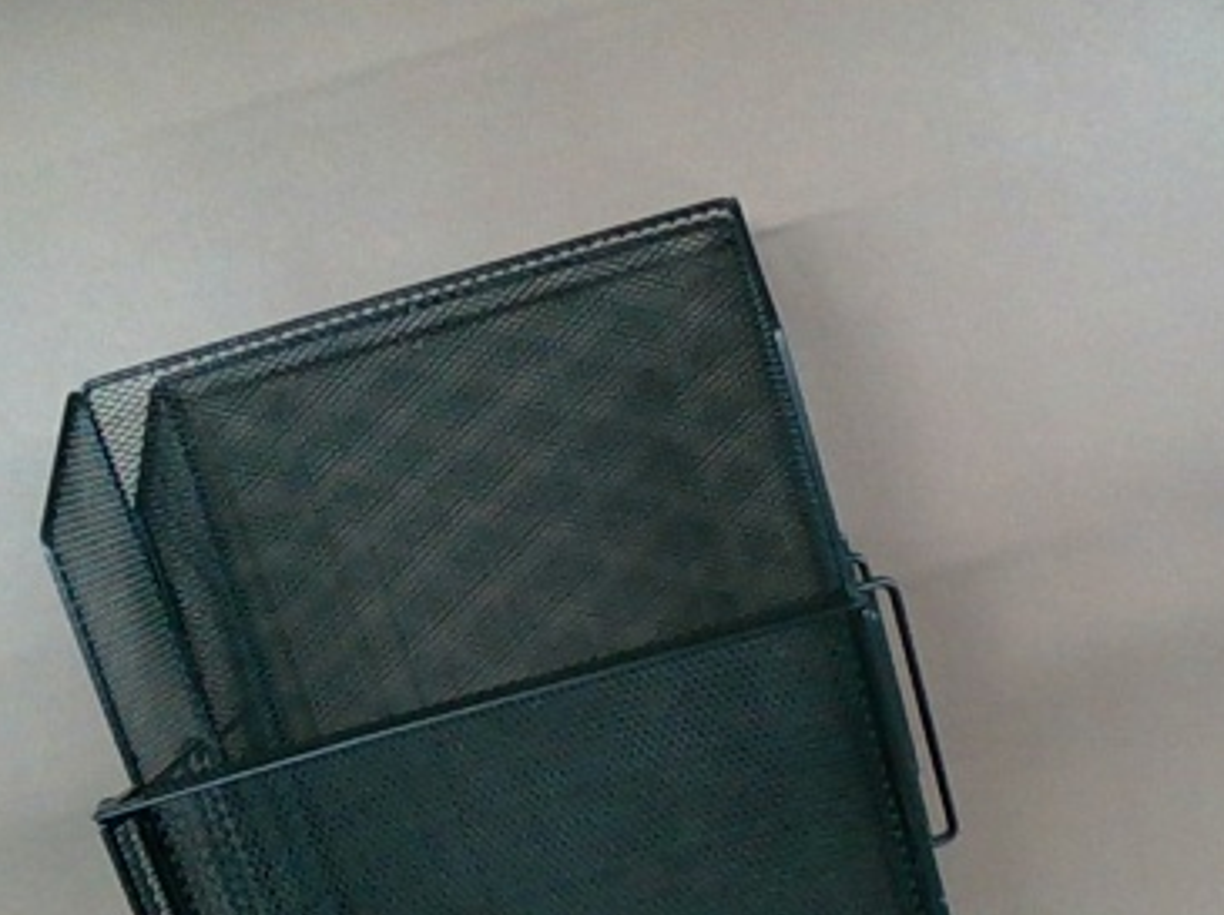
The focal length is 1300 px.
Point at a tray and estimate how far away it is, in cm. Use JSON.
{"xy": [528, 832], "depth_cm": 54.6}
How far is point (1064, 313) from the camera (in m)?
0.523
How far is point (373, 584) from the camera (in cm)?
53.8
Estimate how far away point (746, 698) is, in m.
0.537
